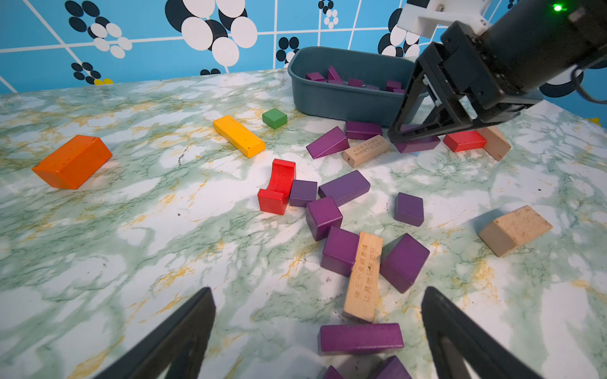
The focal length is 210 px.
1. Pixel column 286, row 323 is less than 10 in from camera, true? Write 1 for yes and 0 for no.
1
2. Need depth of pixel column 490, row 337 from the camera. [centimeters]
6.8 cm
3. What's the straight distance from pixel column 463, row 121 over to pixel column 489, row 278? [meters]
0.160 m
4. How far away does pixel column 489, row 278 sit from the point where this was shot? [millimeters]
217 mm
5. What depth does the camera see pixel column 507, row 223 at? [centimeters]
22.7 cm
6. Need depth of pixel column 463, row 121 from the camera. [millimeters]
165 mm
